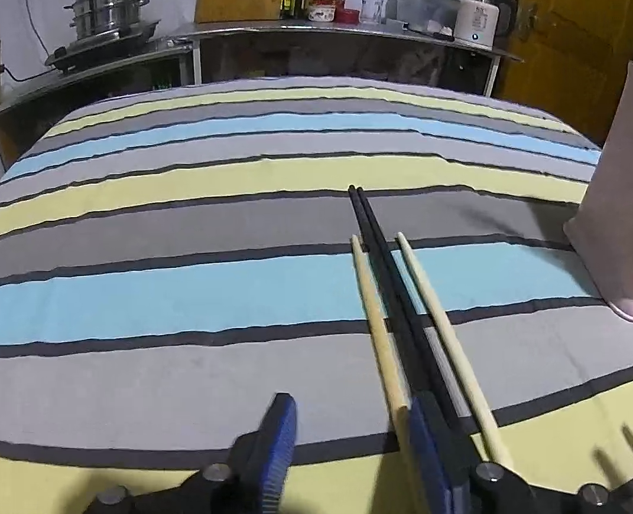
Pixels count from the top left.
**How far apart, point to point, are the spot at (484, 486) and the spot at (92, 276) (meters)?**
0.20 meters

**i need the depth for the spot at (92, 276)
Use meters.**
0.17 meters

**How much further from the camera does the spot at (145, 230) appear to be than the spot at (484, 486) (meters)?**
0.14 meters

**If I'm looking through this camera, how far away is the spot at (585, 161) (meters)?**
0.34 meters

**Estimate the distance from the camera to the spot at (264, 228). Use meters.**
0.20 meters

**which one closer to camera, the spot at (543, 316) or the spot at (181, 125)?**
the spot at (543, 316)

